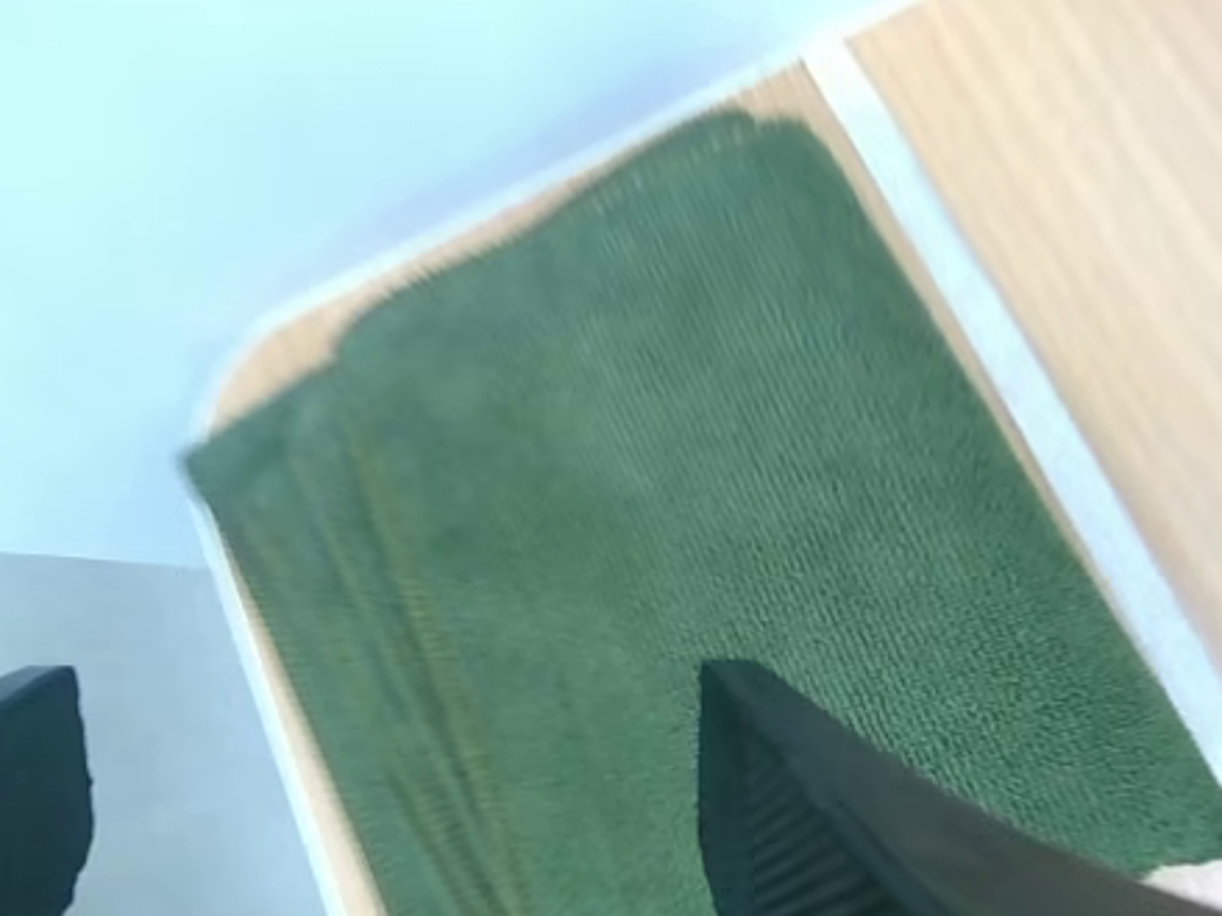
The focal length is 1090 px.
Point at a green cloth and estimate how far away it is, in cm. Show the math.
Pixel: (675, 430)
Endpoints: (332, 772), (1016, 463)
Span in pixels = sqrt((1016 - 332)^2 + (772 - 463)^2) = 751 px
Real span ≈ 18.4 cm
Depth = focal length * real span / span in pixels = 1090 * 18.4 / 751 = 26.7 cm
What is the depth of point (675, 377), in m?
0.28
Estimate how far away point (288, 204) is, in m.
0.26
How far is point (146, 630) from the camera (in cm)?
108.3
